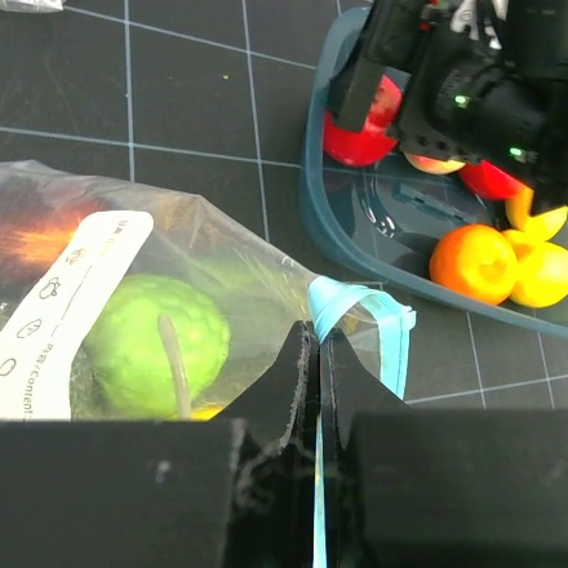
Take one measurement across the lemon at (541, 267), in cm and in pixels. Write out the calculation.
Physical size: about 6.8 cm
Opposite edges: (539, 241), (546, 307)
Apparent size = sqrt((546 - 539)^2 + (307 - 241)^2) = 66 px
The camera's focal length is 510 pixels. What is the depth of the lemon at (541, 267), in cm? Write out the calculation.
Distance from the camera = focal length * physical size / apparent size = 510 * 6.8 / 66 = 52.5 cm
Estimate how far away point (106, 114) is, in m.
0.374
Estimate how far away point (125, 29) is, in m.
0.399
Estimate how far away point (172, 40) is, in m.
0.418
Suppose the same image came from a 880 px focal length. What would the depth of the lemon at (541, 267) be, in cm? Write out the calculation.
Distance from the camera = focal length * physical size / apparent size = 880 * 6.8 / 66 = 90.7 cm
